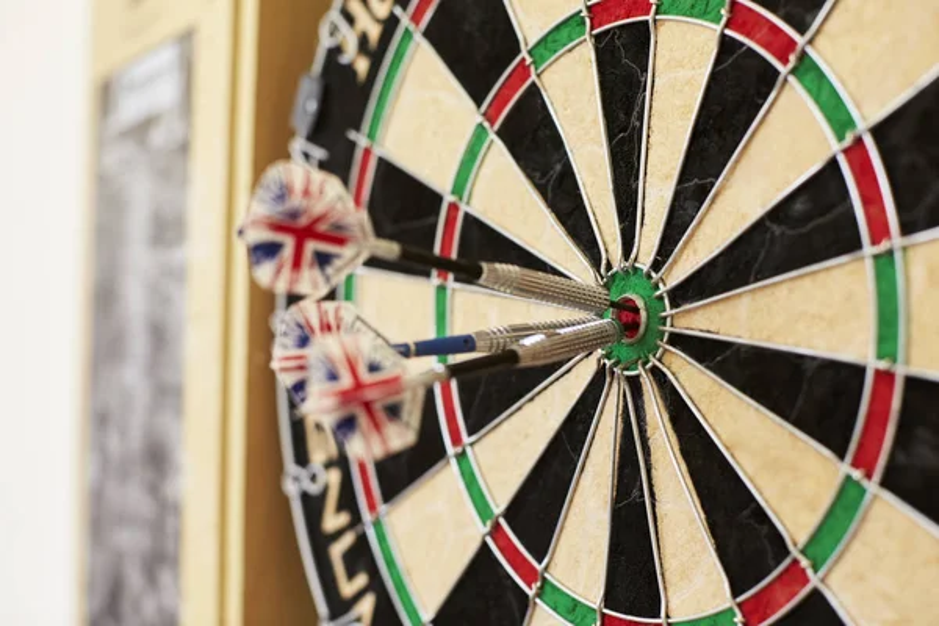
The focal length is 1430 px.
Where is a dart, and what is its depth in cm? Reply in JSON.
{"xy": [345, 240], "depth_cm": 44.1}
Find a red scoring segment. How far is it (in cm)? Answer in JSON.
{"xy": [869, 191], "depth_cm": 44.0}
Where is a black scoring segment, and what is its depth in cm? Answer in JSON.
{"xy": [625, 111], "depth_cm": 51.3}
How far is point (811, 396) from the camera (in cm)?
45.5
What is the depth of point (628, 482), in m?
0.509
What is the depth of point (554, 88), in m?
0.540
